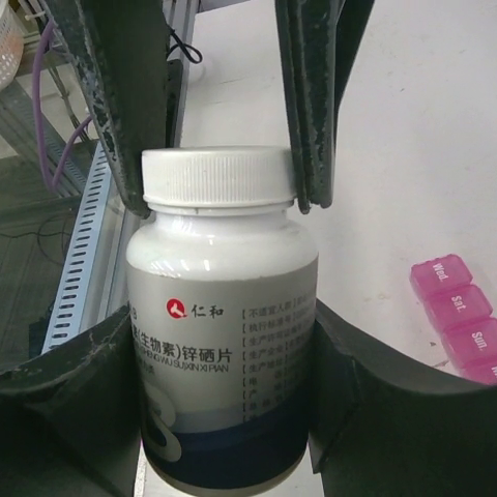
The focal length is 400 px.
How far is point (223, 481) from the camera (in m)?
0.098
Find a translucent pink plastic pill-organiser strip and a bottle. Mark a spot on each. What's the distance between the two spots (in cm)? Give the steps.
Translucent pink plastic pill-organiser strip: at (477, 342), depth: about 28.5 cm
Bottle: at (222, 271), depth: about 8.7 cm
Gap across the image: about 18.9 cm
Depth gap = 28.5 - 8.7 = 19.8 cm
Straight-line distance = sqrt(gap across the image^2 + depth gap^2) = sqrt(18.9^2 + 19.8^2) = 27.4 cm
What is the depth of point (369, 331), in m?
0.330
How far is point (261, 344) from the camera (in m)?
0.092
